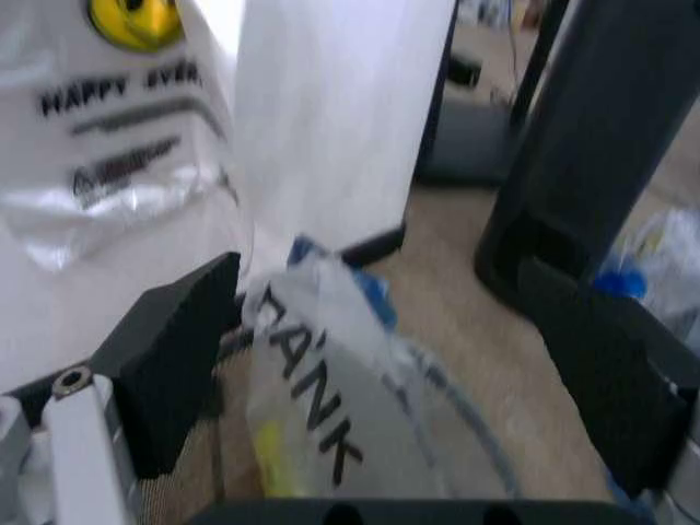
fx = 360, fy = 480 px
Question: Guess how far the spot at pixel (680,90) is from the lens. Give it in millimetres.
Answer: 529

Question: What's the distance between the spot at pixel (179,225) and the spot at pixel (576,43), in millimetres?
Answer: 637

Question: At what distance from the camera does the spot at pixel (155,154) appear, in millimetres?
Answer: 387

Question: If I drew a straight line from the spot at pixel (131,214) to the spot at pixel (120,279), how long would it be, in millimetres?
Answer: 74

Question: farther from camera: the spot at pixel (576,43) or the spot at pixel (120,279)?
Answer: spot at pixel (576,43)

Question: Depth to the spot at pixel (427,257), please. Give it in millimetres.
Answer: 819

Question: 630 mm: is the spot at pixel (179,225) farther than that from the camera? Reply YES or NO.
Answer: NO

